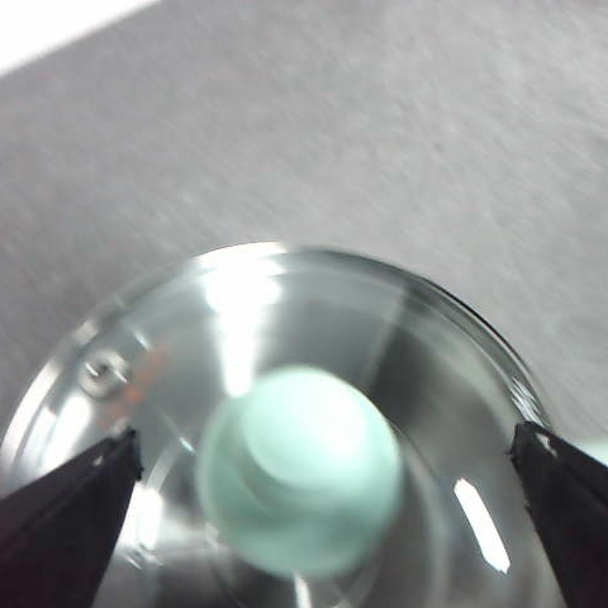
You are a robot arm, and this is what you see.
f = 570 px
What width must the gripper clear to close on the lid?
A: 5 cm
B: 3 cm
A
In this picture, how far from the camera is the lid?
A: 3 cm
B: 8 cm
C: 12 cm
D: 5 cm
C
